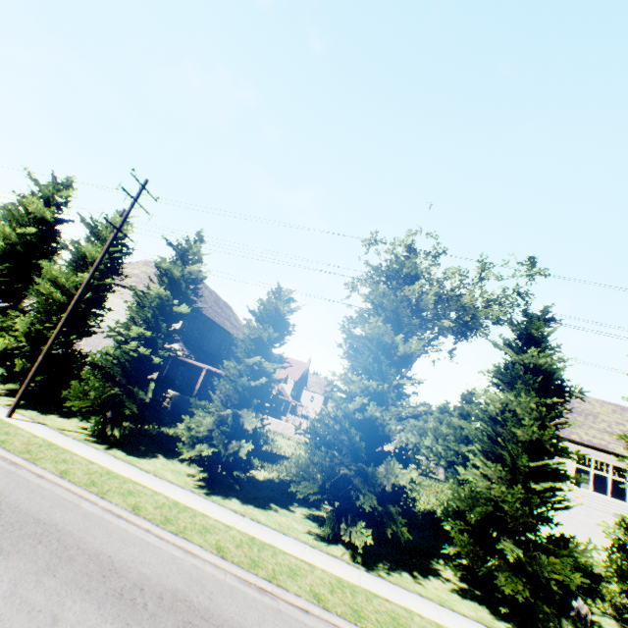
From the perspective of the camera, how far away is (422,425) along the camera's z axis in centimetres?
6656

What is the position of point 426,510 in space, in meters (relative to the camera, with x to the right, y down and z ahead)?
(6.30, 11.03, 17.61)

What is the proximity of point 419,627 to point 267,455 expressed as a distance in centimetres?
1281

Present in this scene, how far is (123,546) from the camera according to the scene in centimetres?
705

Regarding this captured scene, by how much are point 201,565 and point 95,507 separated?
334cm

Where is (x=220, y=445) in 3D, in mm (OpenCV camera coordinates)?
(-3434, 4837, 11508)

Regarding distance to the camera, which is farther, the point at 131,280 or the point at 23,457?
the point at 131,280

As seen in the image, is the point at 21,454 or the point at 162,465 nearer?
the point at 21,454

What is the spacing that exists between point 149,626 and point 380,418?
28.1 ft

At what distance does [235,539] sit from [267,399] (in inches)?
233

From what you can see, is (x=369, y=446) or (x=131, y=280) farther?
(x=131, y=280)

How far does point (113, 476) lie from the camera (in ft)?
33.7

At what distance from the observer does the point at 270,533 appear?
33.0 feet

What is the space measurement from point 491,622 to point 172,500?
10.3 metres

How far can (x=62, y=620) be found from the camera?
15.6ft

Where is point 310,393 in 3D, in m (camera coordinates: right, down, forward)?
(-0.83, 19.28, 75.69)

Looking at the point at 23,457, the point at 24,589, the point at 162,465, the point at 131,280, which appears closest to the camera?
the point at 24,589

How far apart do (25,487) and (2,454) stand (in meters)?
2.24

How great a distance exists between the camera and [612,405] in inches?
939

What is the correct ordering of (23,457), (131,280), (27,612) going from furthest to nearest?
(131,280), (23,457), (27,612)

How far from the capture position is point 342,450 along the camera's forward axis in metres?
12.7

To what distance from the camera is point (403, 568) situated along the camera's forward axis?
1114 centimetres

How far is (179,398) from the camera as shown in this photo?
2111 cm
